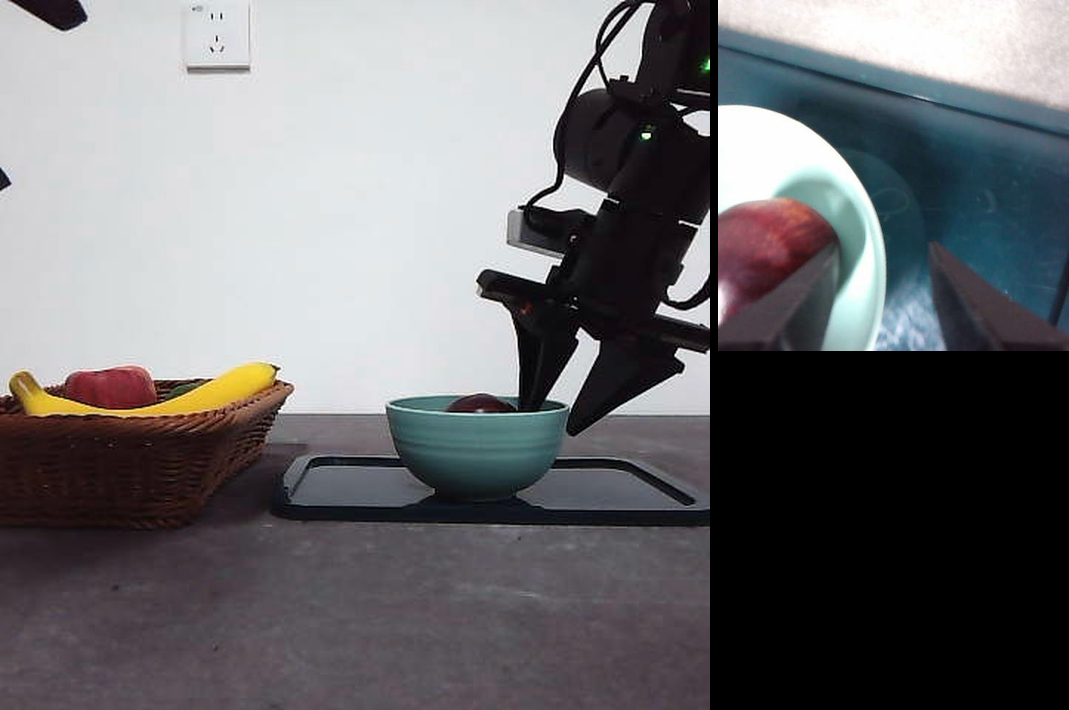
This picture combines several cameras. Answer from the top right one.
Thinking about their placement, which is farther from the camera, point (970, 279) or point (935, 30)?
point (935, 30)

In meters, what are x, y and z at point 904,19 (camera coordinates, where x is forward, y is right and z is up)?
(0.169, 0.005, 0.080)

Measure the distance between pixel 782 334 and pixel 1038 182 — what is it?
0.12m

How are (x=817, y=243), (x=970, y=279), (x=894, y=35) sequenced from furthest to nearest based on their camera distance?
(x=894, y=35) → (x=817, y=243) → (x=970, y=279)

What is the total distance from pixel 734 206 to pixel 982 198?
0.348 ft

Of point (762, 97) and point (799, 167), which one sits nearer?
point (799, 167)

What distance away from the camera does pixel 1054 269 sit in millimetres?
147

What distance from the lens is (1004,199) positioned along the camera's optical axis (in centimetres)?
15.2

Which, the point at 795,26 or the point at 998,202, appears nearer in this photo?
the point at 998,202

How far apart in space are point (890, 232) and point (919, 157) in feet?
0.13

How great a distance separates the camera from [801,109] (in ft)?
0.57

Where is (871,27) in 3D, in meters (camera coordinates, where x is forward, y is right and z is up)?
(0.172, -0.012, 0.077)

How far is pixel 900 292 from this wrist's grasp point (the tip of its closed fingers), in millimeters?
44

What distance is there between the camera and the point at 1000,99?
0.499 ft

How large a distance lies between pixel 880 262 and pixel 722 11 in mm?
177

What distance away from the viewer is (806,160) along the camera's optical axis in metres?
0.14

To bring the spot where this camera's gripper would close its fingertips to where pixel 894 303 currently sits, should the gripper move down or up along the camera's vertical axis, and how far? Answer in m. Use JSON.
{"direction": "down", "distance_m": 0.032}

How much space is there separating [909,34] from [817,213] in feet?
0.33

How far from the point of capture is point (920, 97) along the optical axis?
15.9 cm

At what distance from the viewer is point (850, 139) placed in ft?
0.55

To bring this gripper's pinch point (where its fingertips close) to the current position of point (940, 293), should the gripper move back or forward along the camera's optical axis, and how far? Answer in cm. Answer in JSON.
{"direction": "back", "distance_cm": 1.8}

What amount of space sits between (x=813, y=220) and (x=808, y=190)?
19mm

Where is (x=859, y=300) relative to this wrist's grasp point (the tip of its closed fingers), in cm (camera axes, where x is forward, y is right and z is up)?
(0.3, -1.0, -1.9)

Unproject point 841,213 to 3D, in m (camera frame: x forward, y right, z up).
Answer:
(0.141, -0.022, -0.016)

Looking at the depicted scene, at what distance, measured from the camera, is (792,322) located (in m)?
0.08

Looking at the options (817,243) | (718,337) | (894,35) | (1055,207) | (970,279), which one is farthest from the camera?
(894,35)

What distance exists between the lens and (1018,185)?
0.497 feet
